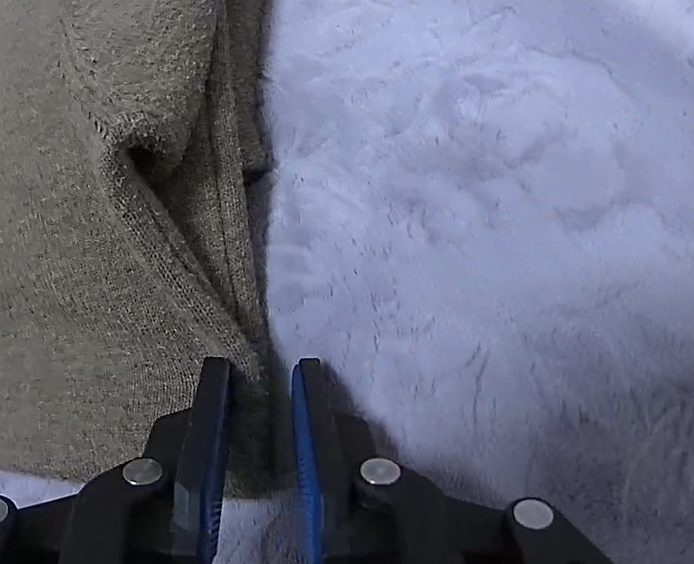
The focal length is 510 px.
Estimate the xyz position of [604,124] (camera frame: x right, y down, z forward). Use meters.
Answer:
(0.061, -0.034, 0.102)

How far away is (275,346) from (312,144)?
0.176 feet

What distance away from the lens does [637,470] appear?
87 millimetres

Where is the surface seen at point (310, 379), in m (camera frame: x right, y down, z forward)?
(-0.008, 0.021, 0.108)

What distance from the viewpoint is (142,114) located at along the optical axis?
0.121 metres

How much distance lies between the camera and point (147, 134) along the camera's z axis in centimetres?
12.1

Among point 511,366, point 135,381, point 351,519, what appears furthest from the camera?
point 135,381

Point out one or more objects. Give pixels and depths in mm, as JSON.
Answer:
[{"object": "sweater", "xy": [45, 181], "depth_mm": 143}]

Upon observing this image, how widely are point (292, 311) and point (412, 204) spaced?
0.039 meters

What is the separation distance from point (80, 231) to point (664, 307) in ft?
0.509

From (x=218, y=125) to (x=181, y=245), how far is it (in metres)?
0.035

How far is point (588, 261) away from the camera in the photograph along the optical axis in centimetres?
9.9

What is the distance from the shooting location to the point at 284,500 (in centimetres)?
11.3

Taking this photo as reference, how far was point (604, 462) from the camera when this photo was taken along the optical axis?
0.298 ft

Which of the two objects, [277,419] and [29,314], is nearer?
[277,419]

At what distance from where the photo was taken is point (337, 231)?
0.123 m

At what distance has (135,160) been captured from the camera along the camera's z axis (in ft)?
0.411

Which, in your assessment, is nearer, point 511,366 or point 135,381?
point 511,366
